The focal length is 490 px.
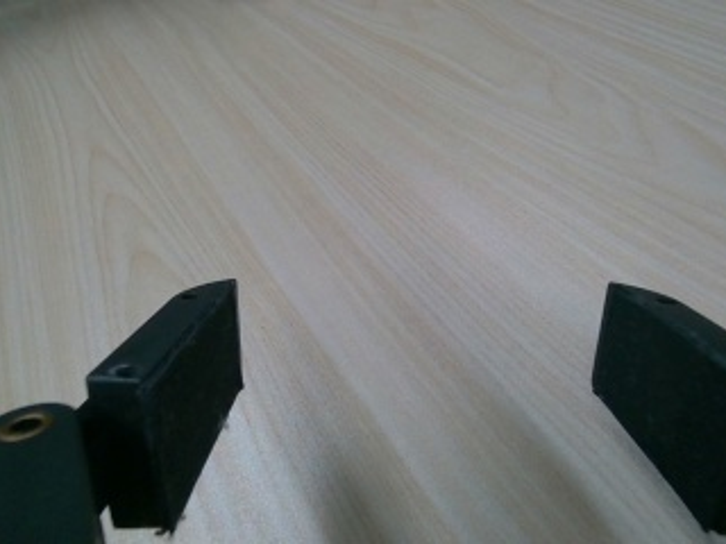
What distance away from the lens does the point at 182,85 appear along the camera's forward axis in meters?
0.257

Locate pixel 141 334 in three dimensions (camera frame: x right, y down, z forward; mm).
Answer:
(-33, 9, 74)

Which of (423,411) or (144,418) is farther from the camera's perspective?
(423,411)

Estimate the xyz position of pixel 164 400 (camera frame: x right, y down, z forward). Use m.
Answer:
(-0.027, 0.017, 0.066)

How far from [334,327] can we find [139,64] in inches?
8.84

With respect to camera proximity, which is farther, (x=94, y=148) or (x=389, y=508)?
(x=94, y=148)

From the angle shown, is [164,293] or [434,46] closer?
[164,293]

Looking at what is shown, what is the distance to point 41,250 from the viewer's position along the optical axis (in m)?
0.193

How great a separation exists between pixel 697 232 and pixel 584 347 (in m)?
0.055

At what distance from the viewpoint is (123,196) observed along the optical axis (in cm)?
20.6

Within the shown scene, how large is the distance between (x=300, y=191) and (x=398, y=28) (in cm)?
12.4

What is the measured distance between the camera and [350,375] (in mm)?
137

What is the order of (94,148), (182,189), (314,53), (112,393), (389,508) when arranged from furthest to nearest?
(314,53)
(94,148)
(182,189)
(389,508)
(112,393)

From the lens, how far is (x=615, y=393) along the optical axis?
0.091 m

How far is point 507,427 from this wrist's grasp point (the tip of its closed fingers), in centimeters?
4.1

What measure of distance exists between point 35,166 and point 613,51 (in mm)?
267

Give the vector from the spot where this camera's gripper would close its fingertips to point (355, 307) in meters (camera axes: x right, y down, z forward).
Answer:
(-0.013, 0.004, 0.038)

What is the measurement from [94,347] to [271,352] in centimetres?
6.1

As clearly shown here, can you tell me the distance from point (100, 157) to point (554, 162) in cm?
19.7

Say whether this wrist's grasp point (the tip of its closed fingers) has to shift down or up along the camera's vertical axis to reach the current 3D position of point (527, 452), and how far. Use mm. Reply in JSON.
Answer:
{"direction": "down", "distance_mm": 36}

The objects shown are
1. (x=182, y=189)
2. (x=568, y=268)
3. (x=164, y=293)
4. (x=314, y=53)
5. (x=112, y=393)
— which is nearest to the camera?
(x=112, y=393)

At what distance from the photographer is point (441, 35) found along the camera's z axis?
24.3cm

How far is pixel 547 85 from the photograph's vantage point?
0.202 metres

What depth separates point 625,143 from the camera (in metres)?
0.173

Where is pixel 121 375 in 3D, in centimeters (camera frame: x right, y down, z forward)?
(-3.2, 1.4, 6.5)

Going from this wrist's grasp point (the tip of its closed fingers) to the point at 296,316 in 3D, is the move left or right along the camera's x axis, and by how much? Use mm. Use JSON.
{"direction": "left", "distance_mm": 31}

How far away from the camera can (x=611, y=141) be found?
0.574 ft
